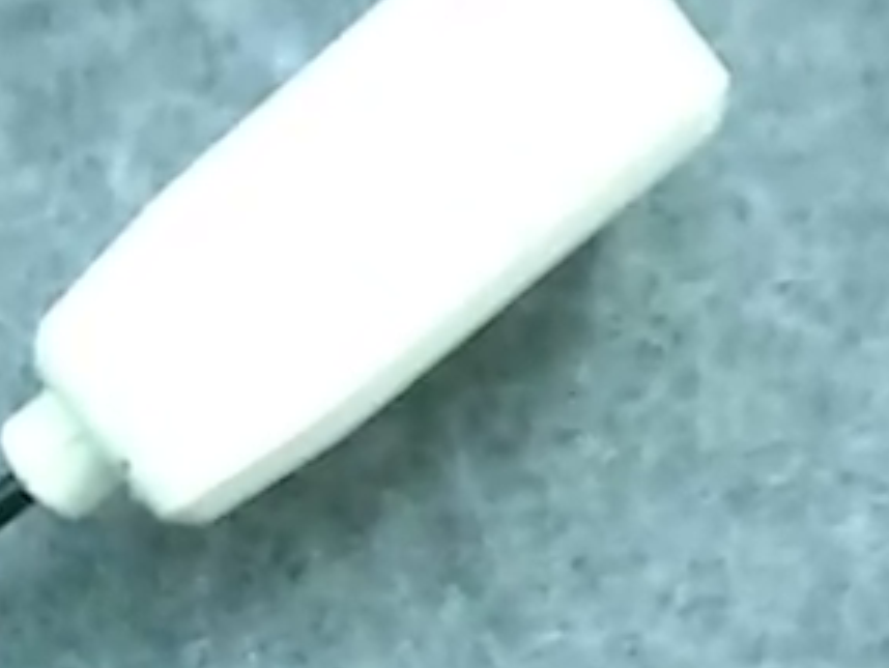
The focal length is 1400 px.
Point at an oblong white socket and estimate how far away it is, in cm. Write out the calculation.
Pixel: (374, 247)
Opposite edges: (250, 119), (445, 353)
Apparent span = √((445 − 250)² + (353 − 119)²) = 305 px
Real span ≈ 2.1 cm
Distance from the camera = focal length × real span / apparent span = 1400 × 2.1 / 305 = 9.6 cm
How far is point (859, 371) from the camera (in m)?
0.120
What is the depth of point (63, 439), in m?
0.106
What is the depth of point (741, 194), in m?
0.119
